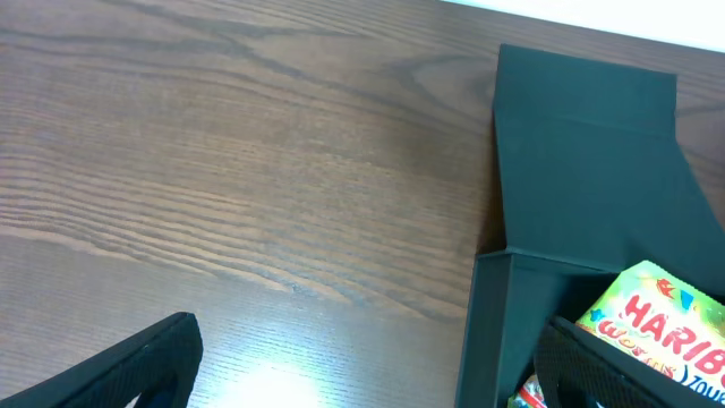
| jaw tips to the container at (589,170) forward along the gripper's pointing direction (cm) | 27.0 |
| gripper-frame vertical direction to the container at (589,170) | down |
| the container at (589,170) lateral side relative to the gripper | right |
